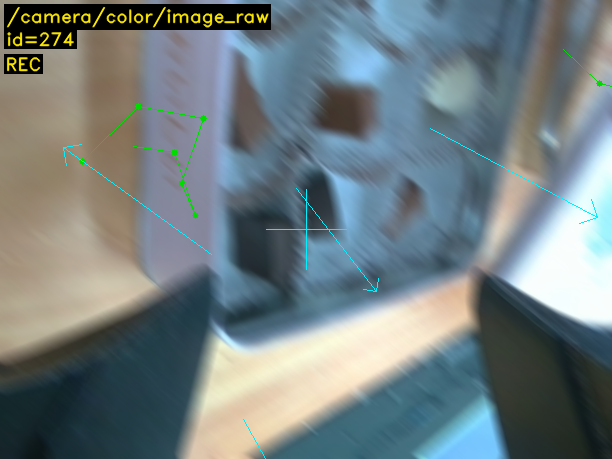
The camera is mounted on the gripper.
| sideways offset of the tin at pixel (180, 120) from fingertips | left: 5.6 cm |
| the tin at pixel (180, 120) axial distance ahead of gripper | 4.9 cm |
